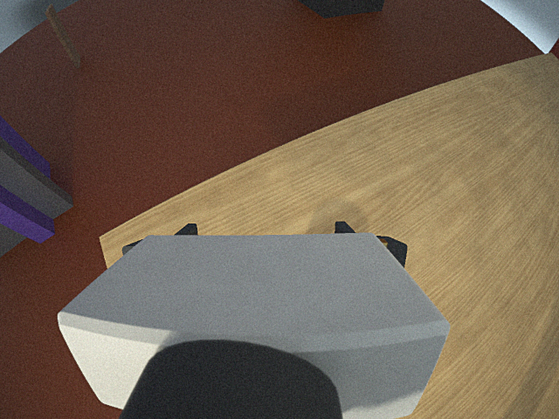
I'd like the distance from the camera to the point at 548,92. Use mm.
510 mm
Give me the range from the camera to the point at 450,57. Use mm.
1617 mm
Farther one, the point at 187,23 or the point at 453,235?
The point at 187,23
The point at 187,23 is how far from the point at 548,92 in mm?
2232 mm
Tell me how far into the scene the point at 137,205 sits, measured from the camera. Use mm.
1101 mm
Quick one: depth of the point at 503,179 in mm?
370 mm
Depth to the point at 470,411, please. Use mm.
232 mm
